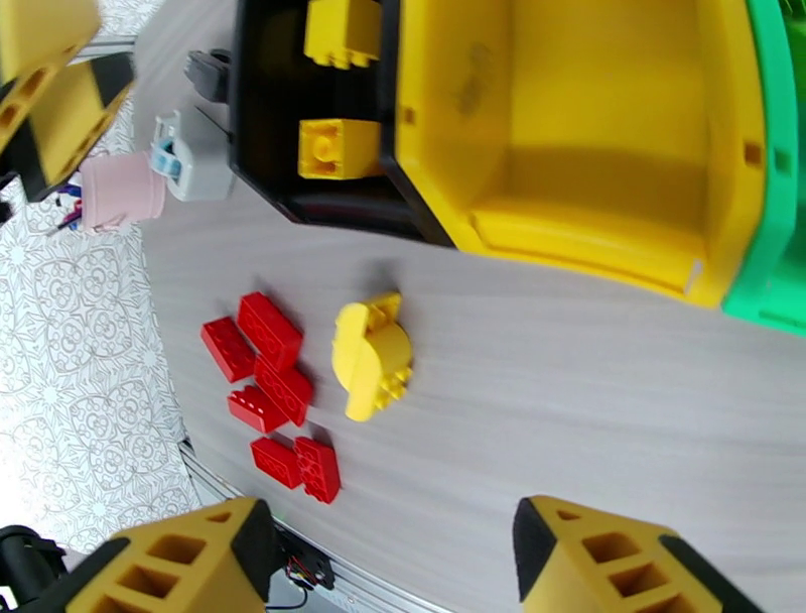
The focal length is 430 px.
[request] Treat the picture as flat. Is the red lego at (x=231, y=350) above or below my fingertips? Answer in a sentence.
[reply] In the picture, the red lego at (x=231, y=350) is above the fingertips.
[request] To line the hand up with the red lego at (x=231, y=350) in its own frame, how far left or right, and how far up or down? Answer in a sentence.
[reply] The in-plane displacement from the gripper axis to the red lego at (x=231, y=350) amounts to 162 mm to the left and 120 mm down.
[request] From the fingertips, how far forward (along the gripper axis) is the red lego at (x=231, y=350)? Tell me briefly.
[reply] 261 mm ahead.
